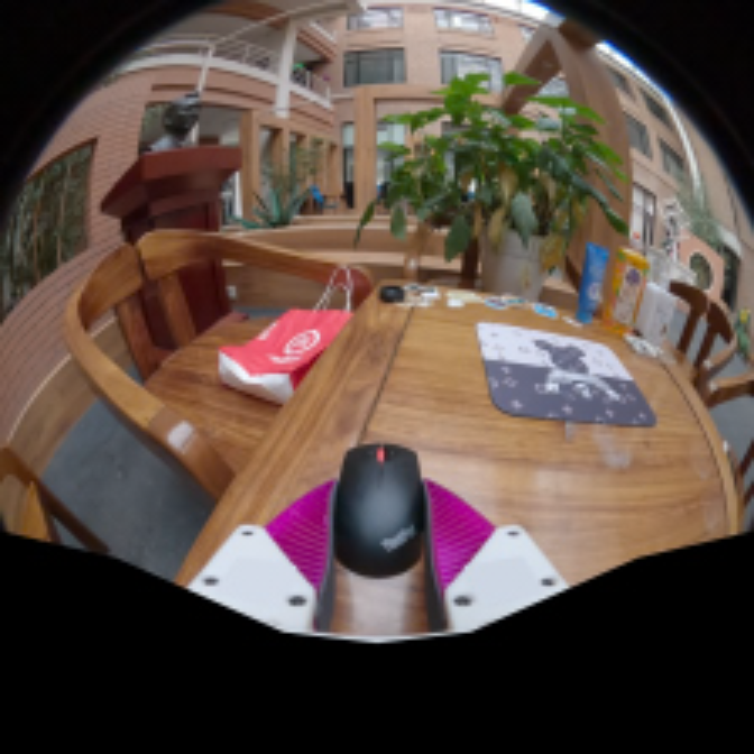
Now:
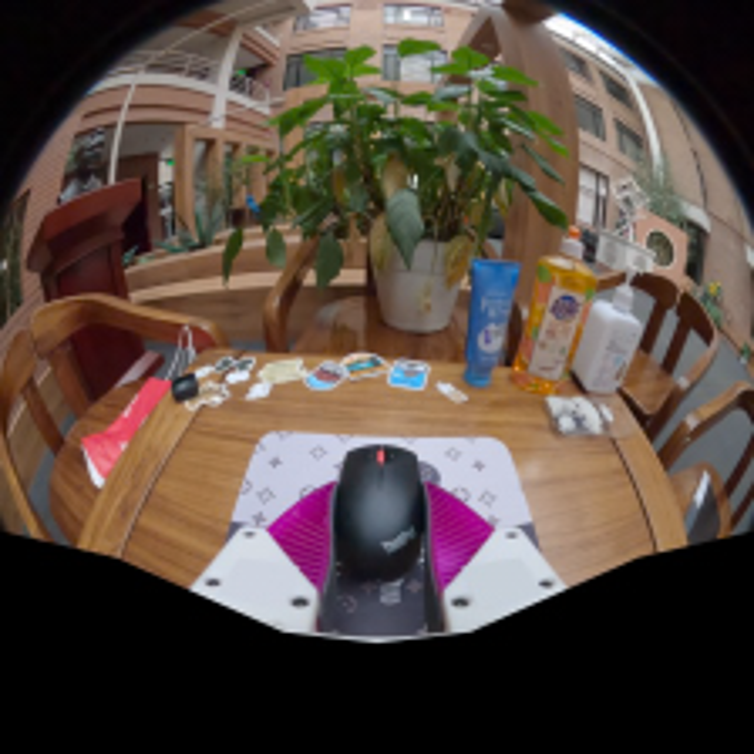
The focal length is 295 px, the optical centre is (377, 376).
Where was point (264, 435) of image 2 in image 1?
[475, 324]
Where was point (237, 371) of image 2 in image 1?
[427, 292]
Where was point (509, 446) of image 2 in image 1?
[611, 350]
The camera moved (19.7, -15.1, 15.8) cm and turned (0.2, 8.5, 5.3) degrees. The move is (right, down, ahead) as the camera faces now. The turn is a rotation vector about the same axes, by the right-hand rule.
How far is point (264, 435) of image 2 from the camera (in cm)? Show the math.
In image 1: (475, 324)
Lens distortion: too large to triangulate
Depth by eye ≈ 29.0 cm
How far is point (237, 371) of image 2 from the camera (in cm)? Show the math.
In image 1: (427, 292)
Lens distortion: too large to triangulate
Depth by eye ≈ 38.2 cm
